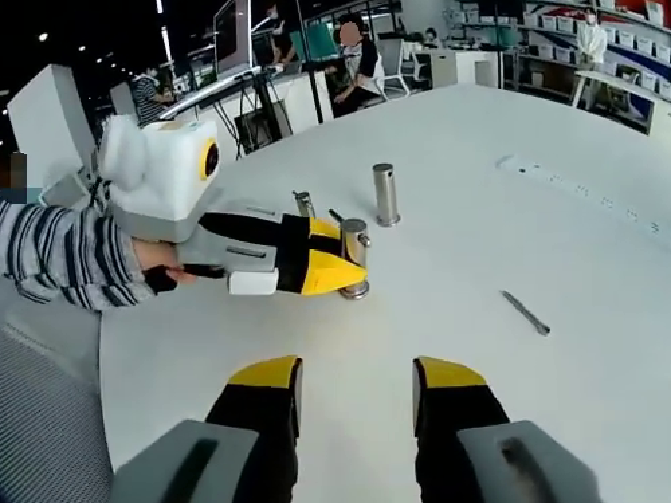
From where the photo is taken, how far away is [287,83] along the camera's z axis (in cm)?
177.1

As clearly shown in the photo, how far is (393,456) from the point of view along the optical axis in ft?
0.437

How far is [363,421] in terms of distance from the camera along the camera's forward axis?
155 millimetres

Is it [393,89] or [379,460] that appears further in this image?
[393,89]

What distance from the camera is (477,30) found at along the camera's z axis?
140.19 inches

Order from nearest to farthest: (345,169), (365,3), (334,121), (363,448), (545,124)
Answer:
(363,448) < (345,169) < (545,124) < (334,121) < (365,3)

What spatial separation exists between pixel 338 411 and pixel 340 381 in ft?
0.072

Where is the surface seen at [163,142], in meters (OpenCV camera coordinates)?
(-0.098, -0.060, 0.130)

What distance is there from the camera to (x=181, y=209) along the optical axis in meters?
0.142

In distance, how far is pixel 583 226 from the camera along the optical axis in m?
0.227

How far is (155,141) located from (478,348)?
24.6cm

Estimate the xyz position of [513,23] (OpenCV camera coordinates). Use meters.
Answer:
(3.154, -3.994, 3.028)

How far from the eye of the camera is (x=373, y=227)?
0.300 m

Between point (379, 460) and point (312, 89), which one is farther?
point (312, 89)

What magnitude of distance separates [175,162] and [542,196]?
37.7cm

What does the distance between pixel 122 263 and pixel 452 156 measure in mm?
434

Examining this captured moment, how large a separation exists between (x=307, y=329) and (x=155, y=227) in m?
0.136

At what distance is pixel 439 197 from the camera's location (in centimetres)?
31.8

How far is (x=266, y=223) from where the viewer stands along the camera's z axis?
21.1cm

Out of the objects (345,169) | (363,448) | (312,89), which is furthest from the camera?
(312,89)

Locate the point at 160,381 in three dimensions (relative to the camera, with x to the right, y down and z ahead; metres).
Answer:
(-0.153, 0.116, 0.195)

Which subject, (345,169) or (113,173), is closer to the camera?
(113,173)

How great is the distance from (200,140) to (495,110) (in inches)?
27.16
